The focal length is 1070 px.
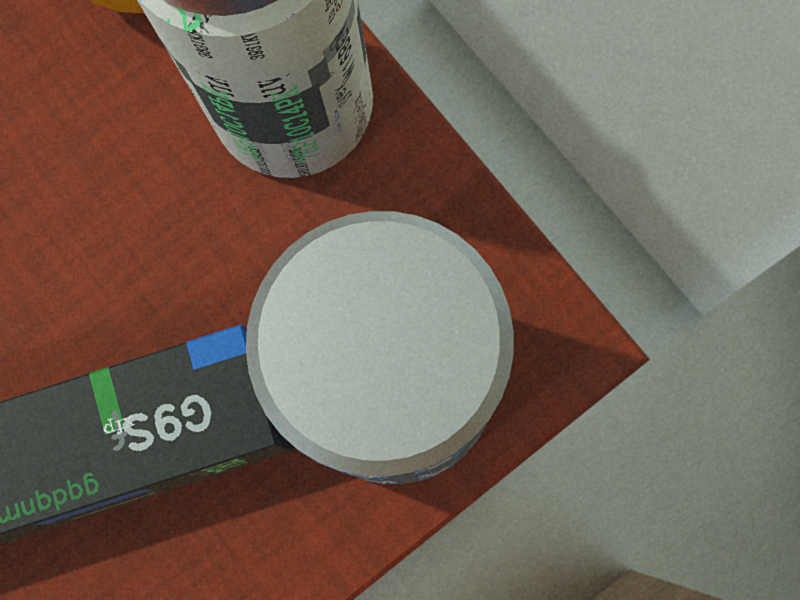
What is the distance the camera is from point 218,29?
28.5cm

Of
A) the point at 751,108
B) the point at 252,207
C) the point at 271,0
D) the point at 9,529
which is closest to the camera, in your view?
the point at 271,0

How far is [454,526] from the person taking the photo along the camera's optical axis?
3.357 feet

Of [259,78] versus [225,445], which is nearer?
[259,78]

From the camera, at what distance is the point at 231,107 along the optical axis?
0.340m

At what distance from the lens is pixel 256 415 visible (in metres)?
0.360

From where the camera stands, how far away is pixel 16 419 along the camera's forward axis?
1.191 ft

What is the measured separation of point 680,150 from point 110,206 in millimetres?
543

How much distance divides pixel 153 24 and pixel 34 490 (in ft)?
0.528

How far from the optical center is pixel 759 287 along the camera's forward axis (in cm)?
105.6

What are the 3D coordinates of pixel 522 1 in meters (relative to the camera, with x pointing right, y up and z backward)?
(0.104, 0.254, -0.910)

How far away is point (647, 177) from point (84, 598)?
674mm

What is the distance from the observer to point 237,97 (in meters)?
0.330

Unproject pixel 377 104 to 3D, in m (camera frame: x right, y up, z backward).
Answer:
(-0.009, 0.077, -0.420)

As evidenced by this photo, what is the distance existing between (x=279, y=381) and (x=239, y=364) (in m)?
0.078

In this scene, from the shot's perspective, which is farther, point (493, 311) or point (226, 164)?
point (226, 164)

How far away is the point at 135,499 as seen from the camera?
15.13 inches

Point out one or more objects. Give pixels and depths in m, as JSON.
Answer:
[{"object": "can", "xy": [380, 346], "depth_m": 0.290}]
